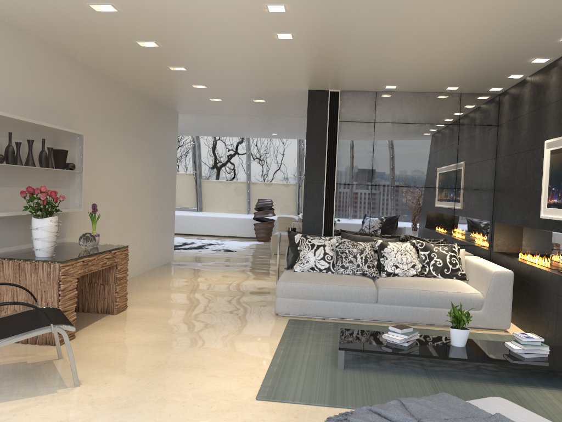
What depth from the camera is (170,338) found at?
4.64 metres

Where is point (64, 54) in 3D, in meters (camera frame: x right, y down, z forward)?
(-2.45, -1.77, 5.51)

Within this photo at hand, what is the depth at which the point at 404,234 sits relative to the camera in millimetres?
6807

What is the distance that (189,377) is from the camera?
12.2 feet

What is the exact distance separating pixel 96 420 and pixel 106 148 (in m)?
4.40

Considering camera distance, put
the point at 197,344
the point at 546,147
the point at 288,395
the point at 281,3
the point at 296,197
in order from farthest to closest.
the point at 296,197 > the point at 546,147 > the point at 197,344 > the point at 281,3 > the point at 288,395

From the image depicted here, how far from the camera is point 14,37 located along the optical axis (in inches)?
183

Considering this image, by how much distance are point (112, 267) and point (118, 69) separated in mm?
2543

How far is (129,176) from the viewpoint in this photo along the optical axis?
7.40 meters

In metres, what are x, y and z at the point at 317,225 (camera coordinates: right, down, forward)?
(0.52, 0.21, 6.93)

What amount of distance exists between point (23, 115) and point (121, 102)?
226 centimetres

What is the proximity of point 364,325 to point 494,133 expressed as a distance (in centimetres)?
330

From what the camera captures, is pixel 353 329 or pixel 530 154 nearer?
pixel 353 329

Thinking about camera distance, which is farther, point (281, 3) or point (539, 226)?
point (539, 226)

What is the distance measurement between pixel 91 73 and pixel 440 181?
4.81 m

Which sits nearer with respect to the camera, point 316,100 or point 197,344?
point 197,344

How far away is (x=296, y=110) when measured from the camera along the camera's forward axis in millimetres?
8658

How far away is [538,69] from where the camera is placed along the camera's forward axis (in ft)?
17.5

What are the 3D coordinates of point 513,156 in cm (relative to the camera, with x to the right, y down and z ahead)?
(287, -67, 599)

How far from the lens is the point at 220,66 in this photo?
19.0 ft

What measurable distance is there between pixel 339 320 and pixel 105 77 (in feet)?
14.3

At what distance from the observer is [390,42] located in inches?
182

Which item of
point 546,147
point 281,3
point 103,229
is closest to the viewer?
point 281,3
